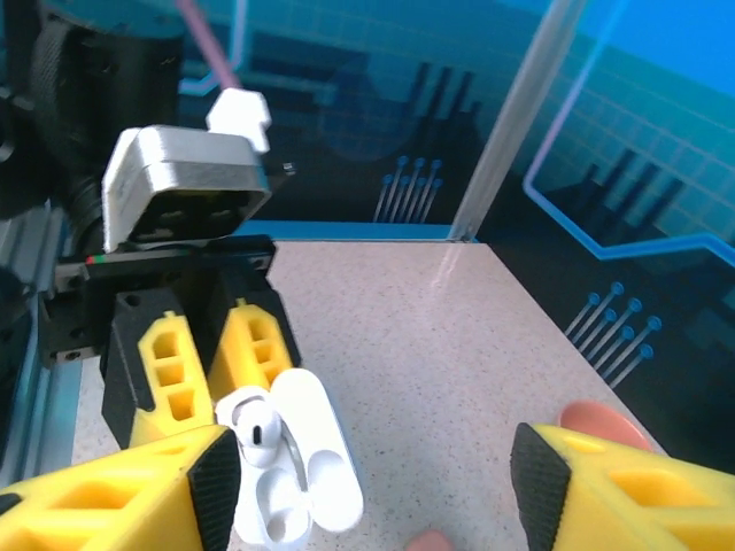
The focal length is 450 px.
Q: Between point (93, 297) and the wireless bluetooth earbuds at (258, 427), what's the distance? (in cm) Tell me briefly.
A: The distance from point (93, 297) to the wireless bluetooth earbuds at (258, 427) is 8 centimetres.
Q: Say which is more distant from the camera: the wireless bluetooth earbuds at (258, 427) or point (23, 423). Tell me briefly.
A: As for the wireless bluetooth earbuds at (258, 427) and point (23, 423), the farther away is point (23, 423).
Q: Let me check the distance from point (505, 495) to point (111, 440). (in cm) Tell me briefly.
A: Point (505, 495) and point (111, 440) are 42 centimetres apart.
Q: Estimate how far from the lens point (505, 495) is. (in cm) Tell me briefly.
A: In camera coordinates, point (505, 495) has a depth of 50 centimetres.
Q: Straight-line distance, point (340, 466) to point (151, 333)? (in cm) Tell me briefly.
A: Point (151, 333) lies at a distance from point (340, 466) of about 9 centimetres.
